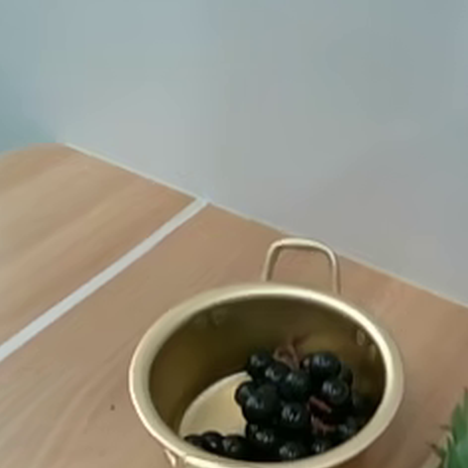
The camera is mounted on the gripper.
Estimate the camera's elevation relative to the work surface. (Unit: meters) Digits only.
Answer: 0.41
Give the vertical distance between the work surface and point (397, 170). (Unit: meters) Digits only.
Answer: 0.10
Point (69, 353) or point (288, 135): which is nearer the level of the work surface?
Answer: point (69, 353)
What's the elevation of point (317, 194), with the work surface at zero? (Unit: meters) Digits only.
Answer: 0.05
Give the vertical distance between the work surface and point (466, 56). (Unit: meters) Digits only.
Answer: 0.20
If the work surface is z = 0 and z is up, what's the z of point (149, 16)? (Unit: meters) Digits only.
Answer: 0.16
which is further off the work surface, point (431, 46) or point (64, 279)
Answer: point (431, 46)
